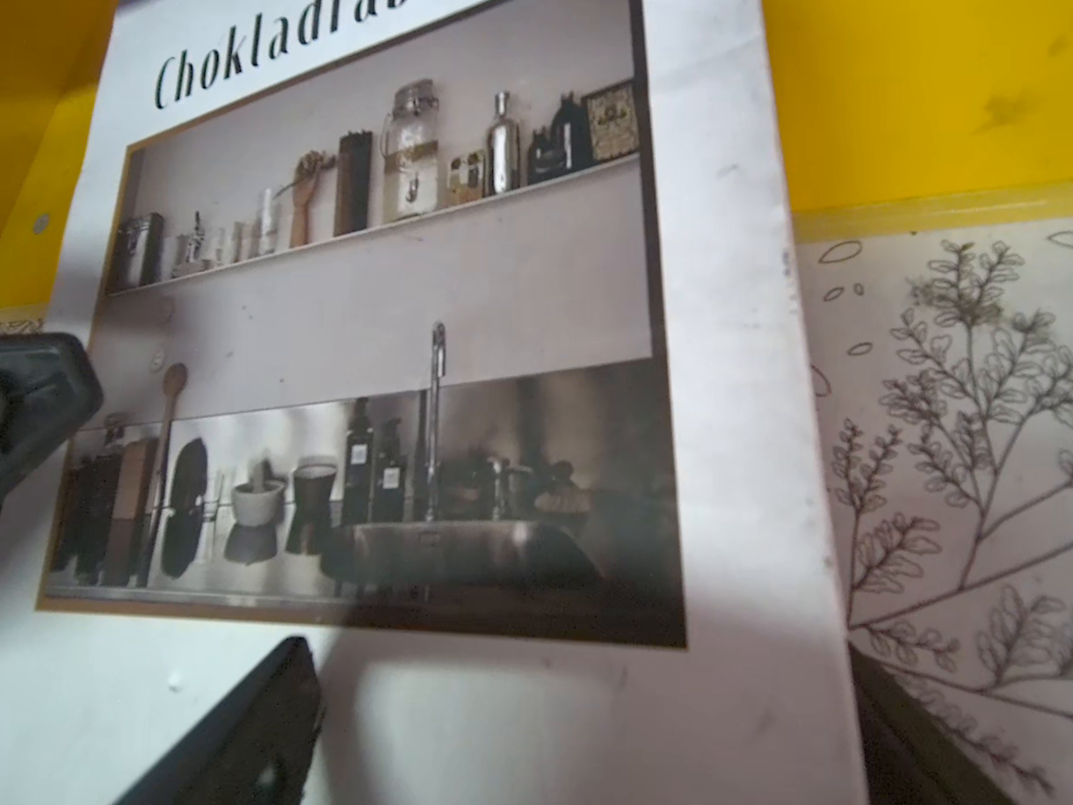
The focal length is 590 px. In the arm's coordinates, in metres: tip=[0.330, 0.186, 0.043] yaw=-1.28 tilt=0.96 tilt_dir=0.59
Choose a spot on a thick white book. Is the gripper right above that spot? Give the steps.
Thick white book: pixel (428, 295)
Where the gripper would land: (556, 673)
Gap right in the picture ≈ -0.018 m
Gap up in the picture ≈ 0.059 m
Picture right, in the arm's axes = (cos(yaw), sin(yaw)) = (cos(-1.28), sin(-1.28)) = (0.287, -0.958)
Picture up, in the arm's axes = (-sin(yaw), cos(yaw)) = (0.958, 0.287)
Move = gap right * picture right + gap up * picture up = -0.018 * (0.287, -0.958) + 0.059 * (0.958, 0.287) = (0.051, 0.034) m
Target = tip + move = (0.330, 0.186) + (0.051, 0.034) = (0.381, 0.220) m
Length of the move = sqrt(0.051^2 + 0.034^2) = 0.061 m
Lined up (within 0.02 m)? 0.061 >= 0.02, so no
